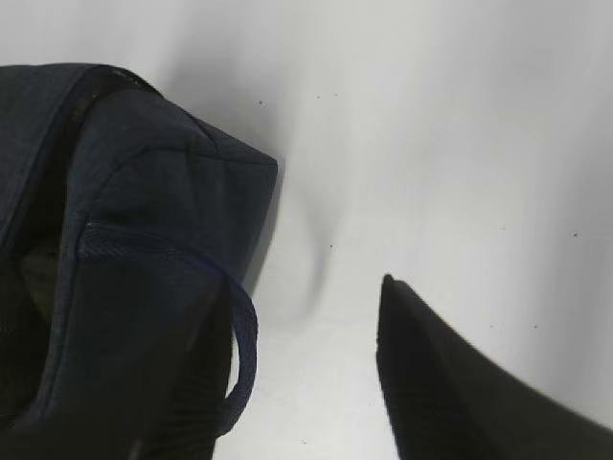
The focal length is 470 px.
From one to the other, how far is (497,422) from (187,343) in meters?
0.053

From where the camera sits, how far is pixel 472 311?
346mm

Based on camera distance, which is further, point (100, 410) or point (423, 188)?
point (423, 188)

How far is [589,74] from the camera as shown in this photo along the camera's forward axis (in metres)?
0.337

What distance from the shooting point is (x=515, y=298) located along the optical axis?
1.114 feet

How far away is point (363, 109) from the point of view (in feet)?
1.229

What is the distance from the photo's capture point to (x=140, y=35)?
0.430 m

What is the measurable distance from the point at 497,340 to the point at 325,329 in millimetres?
127

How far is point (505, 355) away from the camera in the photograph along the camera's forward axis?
339mm

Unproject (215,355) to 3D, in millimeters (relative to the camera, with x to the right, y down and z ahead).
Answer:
(-20, 31, 101)

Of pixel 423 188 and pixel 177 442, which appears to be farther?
pixel 423 188

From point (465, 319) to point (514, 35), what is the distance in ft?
0.698

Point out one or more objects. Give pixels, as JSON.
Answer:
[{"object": "bag", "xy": [145, 192]}]

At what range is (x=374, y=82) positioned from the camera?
0.374m

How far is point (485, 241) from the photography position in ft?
1.138

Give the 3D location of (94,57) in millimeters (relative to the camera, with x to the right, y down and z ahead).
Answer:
(-200, -145, 441)

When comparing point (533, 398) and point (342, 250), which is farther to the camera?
point (342, 250)

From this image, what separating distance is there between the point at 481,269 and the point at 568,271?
0.057 m
